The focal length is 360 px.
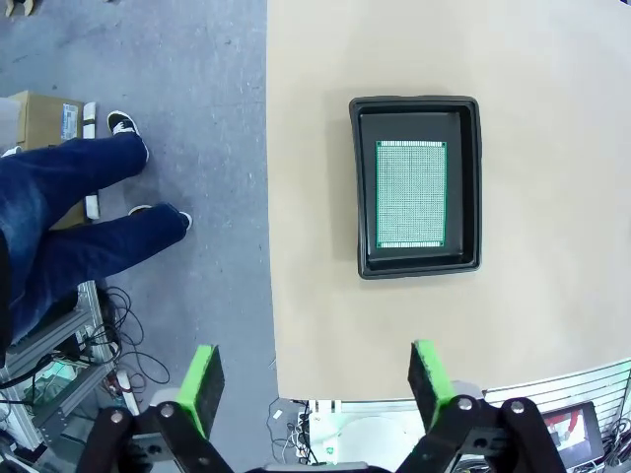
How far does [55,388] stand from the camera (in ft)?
4.318

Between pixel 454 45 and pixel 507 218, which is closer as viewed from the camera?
pixel 454 45

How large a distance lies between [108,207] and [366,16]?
4.458 ft

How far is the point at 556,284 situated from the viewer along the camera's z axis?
401 millimetres

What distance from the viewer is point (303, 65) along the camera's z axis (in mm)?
359

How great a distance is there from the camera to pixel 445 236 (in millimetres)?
391

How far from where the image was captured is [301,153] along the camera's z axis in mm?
381

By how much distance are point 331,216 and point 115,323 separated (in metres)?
1.471

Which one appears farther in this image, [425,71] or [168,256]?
[168,256]

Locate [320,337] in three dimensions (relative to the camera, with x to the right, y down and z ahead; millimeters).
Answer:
(7, 120, 430)

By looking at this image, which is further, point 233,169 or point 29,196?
point 233,169

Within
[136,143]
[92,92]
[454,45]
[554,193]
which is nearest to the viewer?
[454,45]

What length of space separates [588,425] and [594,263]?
1.589ft

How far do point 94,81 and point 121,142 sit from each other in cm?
49.1

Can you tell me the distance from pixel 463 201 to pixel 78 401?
1441mm

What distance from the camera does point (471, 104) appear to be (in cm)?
33.4

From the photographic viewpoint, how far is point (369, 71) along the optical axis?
35.8 centimetres

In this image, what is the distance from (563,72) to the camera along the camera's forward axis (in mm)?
339

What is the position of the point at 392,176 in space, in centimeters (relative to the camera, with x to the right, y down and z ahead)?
(8.5, -7.0, 38.0)

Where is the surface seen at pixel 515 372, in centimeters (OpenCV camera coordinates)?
(28.9, 19.1, 43.3)

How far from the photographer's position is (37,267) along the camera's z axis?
60.7 cm

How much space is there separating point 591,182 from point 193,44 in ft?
4.372

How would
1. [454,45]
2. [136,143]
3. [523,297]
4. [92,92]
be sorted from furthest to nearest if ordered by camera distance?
[92,92]
[136,143]
[523,297]
[454,45]
